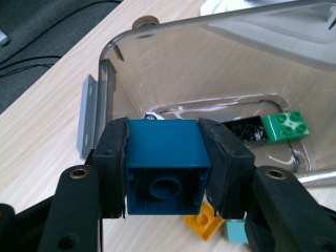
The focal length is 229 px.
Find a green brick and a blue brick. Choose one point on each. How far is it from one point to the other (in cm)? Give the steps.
Green brick: at (287, 126), depth ≈ 26.4 cm
Blue brick: at (163, 163), depth ≈ 8.3 cm
Difference in the image plane ≈ 16.1 cm
Depth difference = 26.4 − 8.3 = 18.1 cm
Distance = √(difference in the image plane² + depth difference²) = √(16.1² + 18.1²) = 24.2 cm
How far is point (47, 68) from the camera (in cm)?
132.1
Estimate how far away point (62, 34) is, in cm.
142.7
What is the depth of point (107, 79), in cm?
21.5
